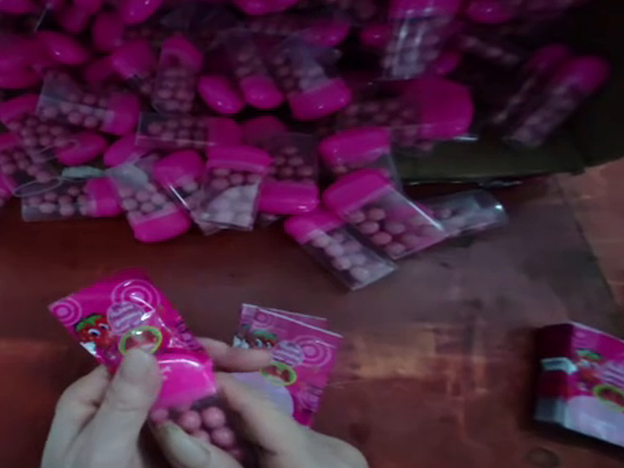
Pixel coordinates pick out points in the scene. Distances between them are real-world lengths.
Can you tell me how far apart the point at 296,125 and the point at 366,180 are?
0.080m

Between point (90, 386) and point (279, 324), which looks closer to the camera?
point (90, 386)

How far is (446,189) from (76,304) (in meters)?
0.272

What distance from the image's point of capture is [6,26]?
0.792 feet

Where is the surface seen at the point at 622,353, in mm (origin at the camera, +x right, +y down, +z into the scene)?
(149, 84, 317)

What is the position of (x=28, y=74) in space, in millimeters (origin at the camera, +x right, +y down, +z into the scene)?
(-182, -149, 248)

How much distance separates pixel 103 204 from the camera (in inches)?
10.09

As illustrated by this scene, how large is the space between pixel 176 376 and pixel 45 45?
11.04 inches

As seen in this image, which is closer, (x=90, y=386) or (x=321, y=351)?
(x=90, y=386)

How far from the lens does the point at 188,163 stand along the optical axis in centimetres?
26.7

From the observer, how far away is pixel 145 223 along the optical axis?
26.0 cm

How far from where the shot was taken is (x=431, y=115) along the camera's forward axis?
30.8 centimetres

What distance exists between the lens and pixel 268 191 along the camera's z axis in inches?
11.37

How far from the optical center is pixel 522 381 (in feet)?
1.008

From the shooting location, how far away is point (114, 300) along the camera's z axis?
176mm

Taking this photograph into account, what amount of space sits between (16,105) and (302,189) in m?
0.207

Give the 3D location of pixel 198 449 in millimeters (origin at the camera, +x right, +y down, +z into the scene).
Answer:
(-42, 114, 171)

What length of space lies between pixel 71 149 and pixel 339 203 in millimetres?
178

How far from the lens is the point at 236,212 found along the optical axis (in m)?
0.262

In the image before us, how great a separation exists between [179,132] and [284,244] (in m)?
0.120
